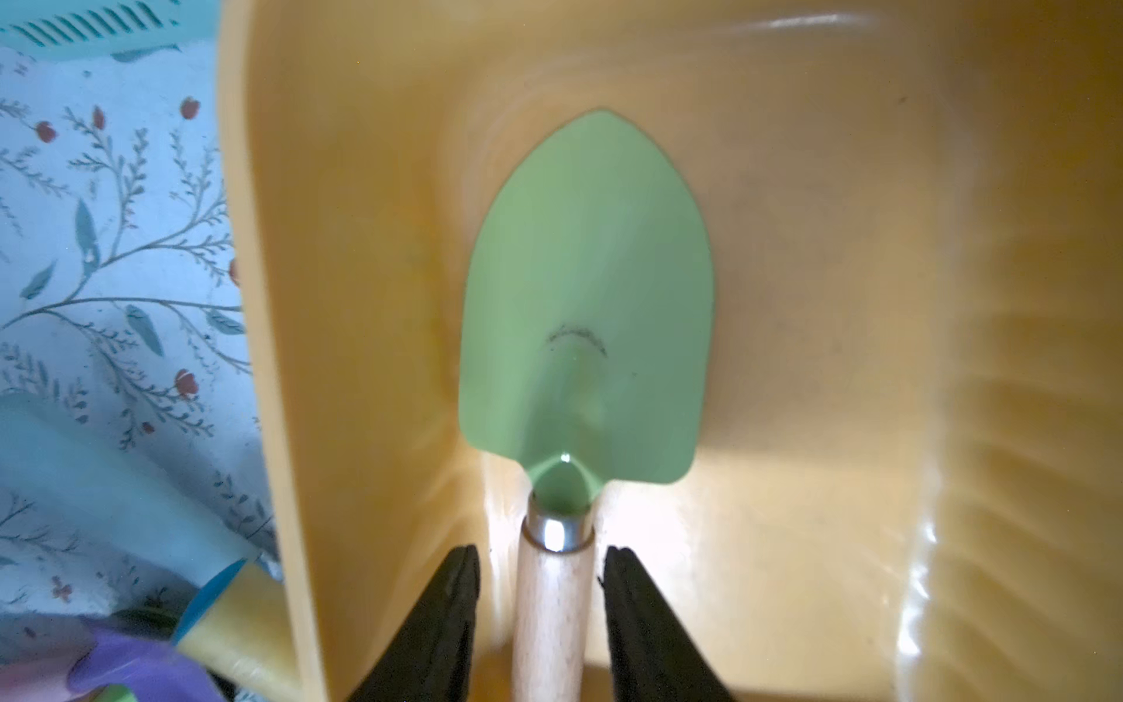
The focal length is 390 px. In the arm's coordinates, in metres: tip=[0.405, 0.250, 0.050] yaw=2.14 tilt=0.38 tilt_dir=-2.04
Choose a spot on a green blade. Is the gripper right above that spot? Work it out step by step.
Green blade: pixel (590, 274)
Where the gripper would land: (555, 538)
Error right in the image ≈ 0.007 m
Error up in the image ≈ 0.067 m
Image right, in the arm's axes = (cos(yaw), sin(yaw)) = (cos(2.14), sin(2.14)) = (-0.539, 0.842)
Image up, in the arm's axes = (-sin(yaw), cos(yaw)) = (-0.842, -0.539)
Move = error right * image right + error up * image up = 0.007 * (-0.539, 0.842) + 0.067 * (-0.842, -0.539) = (-0.060, -0.030) m
Goal = tip + move = (0.405, 0.250) + (-0.060, -0.030) = (0.345, 0.220) m
Distance to move = sqrt((-0.060)^2 + (-0.030)^2) = 0.067 m
Lined up (within 0.02 m)? 0.067 >= 0.02, so no
